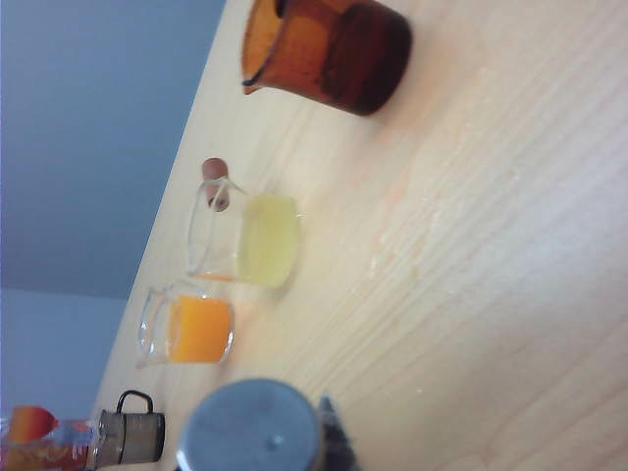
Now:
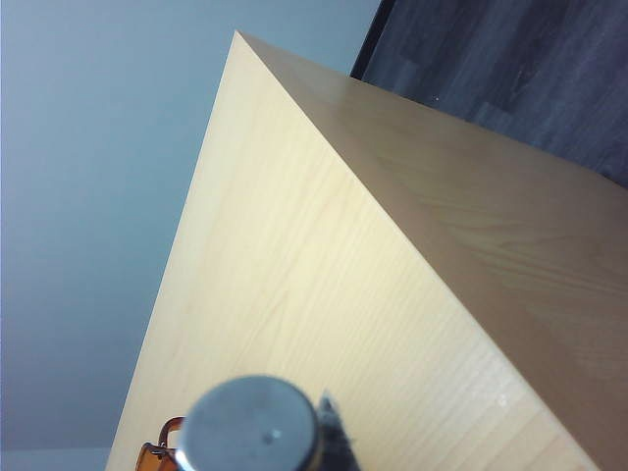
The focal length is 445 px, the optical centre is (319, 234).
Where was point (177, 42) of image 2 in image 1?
out of view
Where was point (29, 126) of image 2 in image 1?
out of view
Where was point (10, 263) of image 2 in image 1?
[32, 89]
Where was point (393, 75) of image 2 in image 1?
out of view
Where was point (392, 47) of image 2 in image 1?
out of view
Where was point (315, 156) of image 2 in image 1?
out of view
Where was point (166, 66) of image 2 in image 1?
out of view
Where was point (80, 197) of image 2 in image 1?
[106, 19]
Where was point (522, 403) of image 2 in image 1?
out of view
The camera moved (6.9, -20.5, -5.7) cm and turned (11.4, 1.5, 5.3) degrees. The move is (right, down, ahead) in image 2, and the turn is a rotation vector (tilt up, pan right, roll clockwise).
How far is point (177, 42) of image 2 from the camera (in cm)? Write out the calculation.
In image 1: out of view, so can't triangulate
Estimated depth ≈ 148.2 cm
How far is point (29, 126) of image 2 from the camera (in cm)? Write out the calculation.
In image 1: out of view, so can't triangulate
Estimated depth ≈ 145.6 cm
